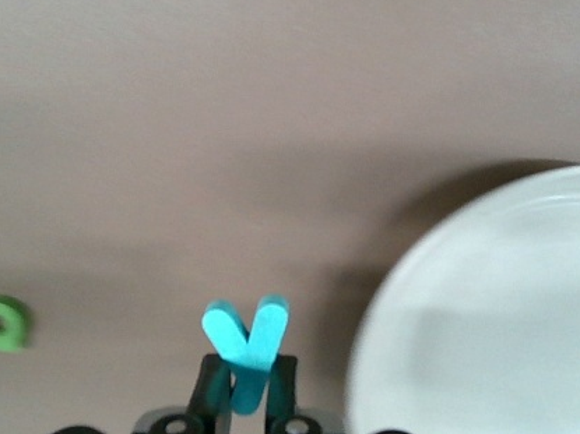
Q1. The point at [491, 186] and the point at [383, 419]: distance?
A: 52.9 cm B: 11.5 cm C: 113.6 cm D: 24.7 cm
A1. B

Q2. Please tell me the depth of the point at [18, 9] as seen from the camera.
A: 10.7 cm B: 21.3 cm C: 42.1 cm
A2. B

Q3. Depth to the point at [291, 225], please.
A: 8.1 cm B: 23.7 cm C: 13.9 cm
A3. B

